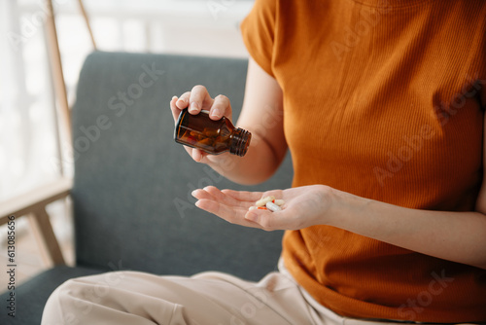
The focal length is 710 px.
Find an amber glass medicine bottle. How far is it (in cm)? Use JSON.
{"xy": [211, 134], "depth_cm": 83.1}
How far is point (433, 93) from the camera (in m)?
0.870
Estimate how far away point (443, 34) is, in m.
0.882
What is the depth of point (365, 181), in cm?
92.8
